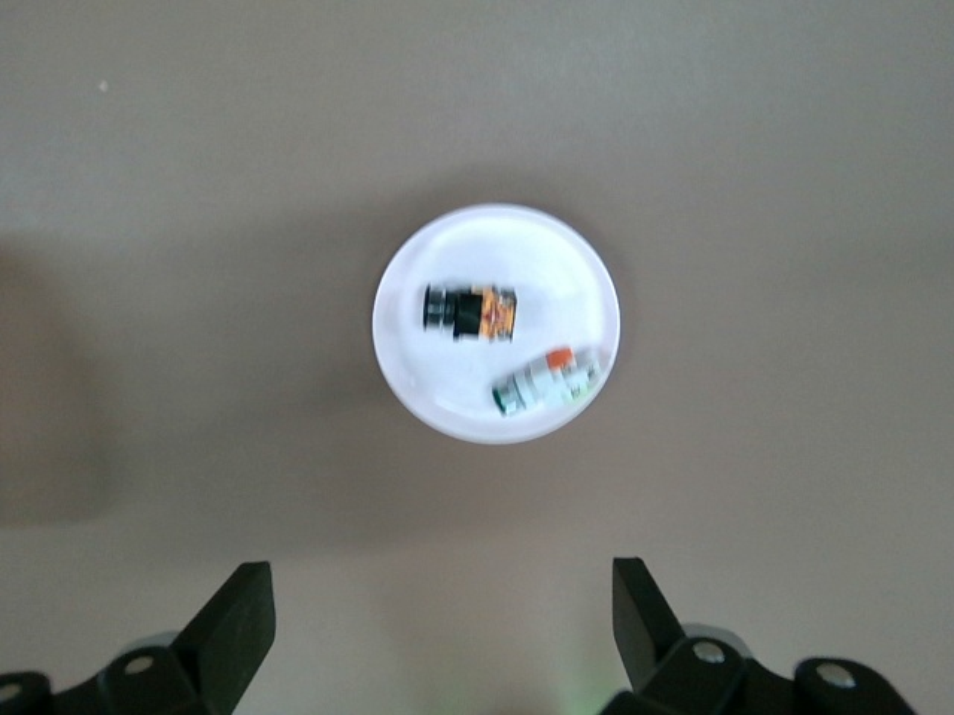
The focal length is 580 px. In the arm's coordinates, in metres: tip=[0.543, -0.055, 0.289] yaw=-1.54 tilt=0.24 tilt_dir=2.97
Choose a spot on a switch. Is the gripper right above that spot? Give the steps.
Switch: pixel (468, 312)
Going straight down, the gripper lands at: (480, 309)
Error right in the image: about -0.008 m
Error up in the image: about -0.003 m
Image right, in the arm's axes = (cos(yaw), sin(yaw)) = (cos(-1.54), sin(-1.54)) = (0.031, -1.000)
Image up, in the arm's axes = (-sin(yaw), cos(yaw)) = (1.000, 0.031)
Move = error right * image right + error up * image up = -0.008 * (0.031, -1.000) + (-0.003) * (1.000, 0.031) = (-0.003, 0.008) m
New position = tip + move = (0.543, -0.055) + (-0.003, 0.008) = (0.540, -0.047) m
Length of the move = sqrt((-0.003)^2 + 0.008^2) = 0.009 m
Lined up (within 0.02 m)? 0.009 < 0.02, so yes
